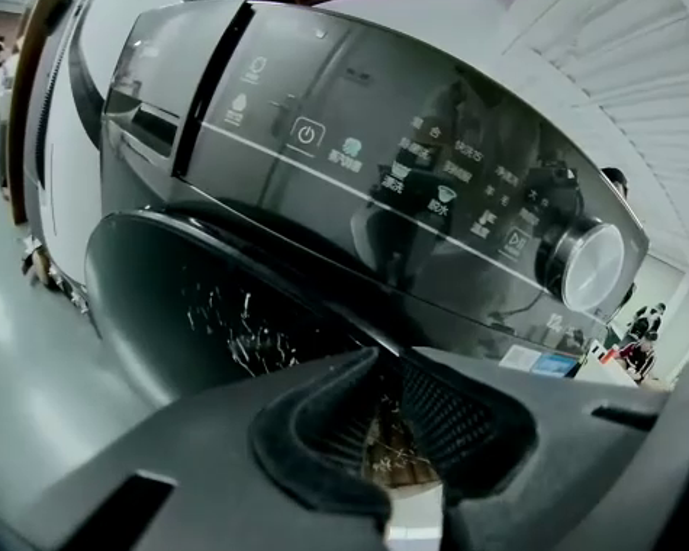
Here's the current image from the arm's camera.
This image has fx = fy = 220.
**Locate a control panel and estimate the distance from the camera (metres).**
[405, 181], 0.108 m

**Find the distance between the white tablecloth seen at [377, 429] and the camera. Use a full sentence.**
This image doesn't seem to have a white tablecloth in it.

